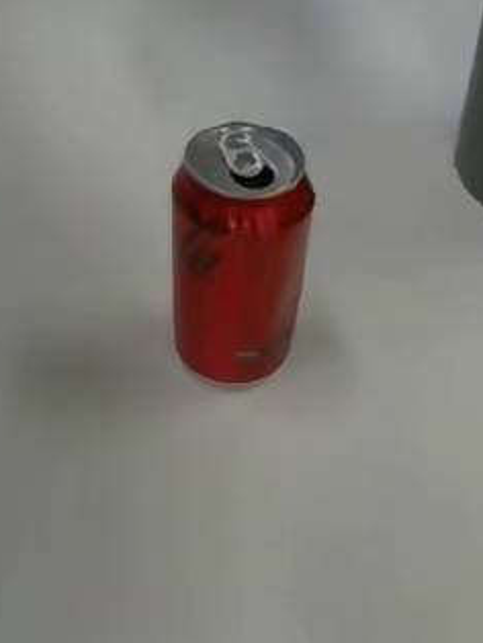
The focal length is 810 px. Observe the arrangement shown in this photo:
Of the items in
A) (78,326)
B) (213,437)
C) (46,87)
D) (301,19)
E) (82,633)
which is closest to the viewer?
(82,633)

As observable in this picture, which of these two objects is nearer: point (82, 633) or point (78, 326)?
point (82, 633)

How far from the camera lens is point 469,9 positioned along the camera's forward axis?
78.2cm

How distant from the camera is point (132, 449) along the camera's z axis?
0.406 m

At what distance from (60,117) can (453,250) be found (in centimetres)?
29.4

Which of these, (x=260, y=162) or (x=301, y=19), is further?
(x=301, y=19)

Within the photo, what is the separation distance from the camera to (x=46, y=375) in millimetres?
435

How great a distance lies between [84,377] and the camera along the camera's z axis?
0.437m

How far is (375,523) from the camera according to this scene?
0.389m

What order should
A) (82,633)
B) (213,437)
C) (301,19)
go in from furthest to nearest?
(301,19) > (213,437) > (82,633)

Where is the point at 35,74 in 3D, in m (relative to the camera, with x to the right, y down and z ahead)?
(-0.154, -0.182, 0.646)

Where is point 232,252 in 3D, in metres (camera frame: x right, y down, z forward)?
(-0.004, -0.029, 0.368)

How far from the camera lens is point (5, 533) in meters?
0.365

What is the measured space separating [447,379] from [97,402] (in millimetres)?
197

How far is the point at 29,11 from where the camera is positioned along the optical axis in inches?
28.05

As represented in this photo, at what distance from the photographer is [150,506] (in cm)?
38.3

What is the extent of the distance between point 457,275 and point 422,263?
0.024 meters

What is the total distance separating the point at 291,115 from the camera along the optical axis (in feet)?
2.106

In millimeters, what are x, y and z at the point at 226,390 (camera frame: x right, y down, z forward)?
(-8, 38, 441)

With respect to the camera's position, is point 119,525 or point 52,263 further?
point 52,263

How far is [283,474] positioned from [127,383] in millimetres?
99

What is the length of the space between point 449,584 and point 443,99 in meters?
0.432

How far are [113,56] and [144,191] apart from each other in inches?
6.87
